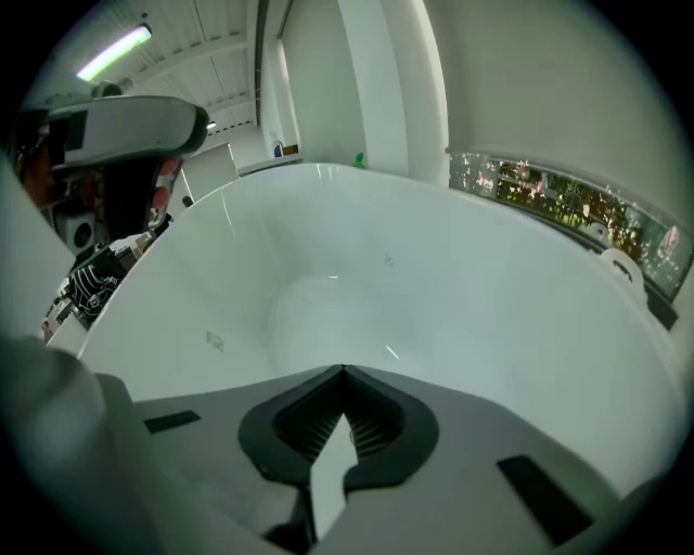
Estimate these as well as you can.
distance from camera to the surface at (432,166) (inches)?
Its depth is about 15.6 in.

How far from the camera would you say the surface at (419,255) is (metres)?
The surface at (419,255) sits about 0.320 m away.

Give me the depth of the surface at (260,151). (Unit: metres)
That's 3.366 m.

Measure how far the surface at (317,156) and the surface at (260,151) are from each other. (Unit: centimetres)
Close to 382.9 cm.

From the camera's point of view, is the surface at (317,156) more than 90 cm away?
yes

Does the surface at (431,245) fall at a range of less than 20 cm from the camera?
no

